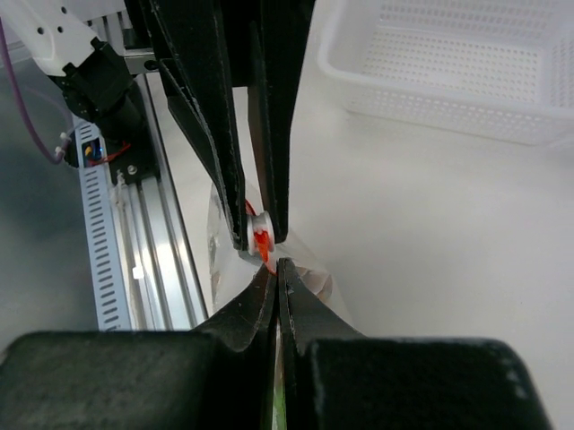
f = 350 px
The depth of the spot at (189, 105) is fifteen centimetres.
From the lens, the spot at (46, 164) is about fifty-four centimetres away.
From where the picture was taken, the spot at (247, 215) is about thirteen centimetres away.
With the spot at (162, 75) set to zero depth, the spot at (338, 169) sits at thirty-four centimetres.
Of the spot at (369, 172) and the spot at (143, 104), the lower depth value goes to the spot at (369, 172).
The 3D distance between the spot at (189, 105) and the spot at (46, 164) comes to fifty-two centimetres.
